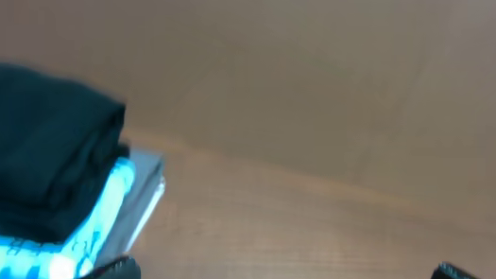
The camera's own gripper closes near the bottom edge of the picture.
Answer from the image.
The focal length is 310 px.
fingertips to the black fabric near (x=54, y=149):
0.32 meters.
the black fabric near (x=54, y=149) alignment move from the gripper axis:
Left: 0.24 meters; down: 0.05 meters.
